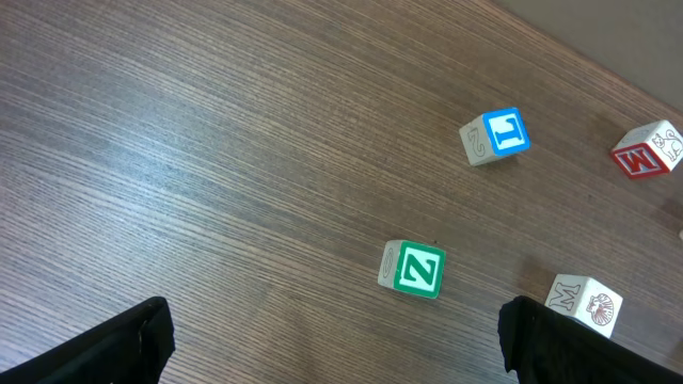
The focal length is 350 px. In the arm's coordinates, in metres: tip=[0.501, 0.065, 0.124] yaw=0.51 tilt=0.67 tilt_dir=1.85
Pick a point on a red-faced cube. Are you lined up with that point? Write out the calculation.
Red-faced cube: at (646, 154)
Where the gripper would land if lowered vertically: (303, 283)
Error right in the image ≈ 0.260 m
Error up in the image ≈ 0.100 m
Image right, in the arm's axes = (cos(yaw), sin(yaw)) = (cos(0.51), sin(0.51)) = (0.873, 0.488)
Image up, in the arm's axes = (-sin(yaw), cos(yaw)) = (-0.488, 0.873)
Move = error right * image right + error up * image up = 0.260 * (0.873, 0.488) + 0.100 * (-0.488, 0.873) = (0.178, 0.214) m
New position = tip + move = (0.501, 0.065) + (0.178, 0.214) = (0.679, 0.279) m
Length of the move = sqrt(0.178^2 + 0.214^2) = 0.278 m
Lined up (within 0.02 m)? 0.278 >= 0.02, so no
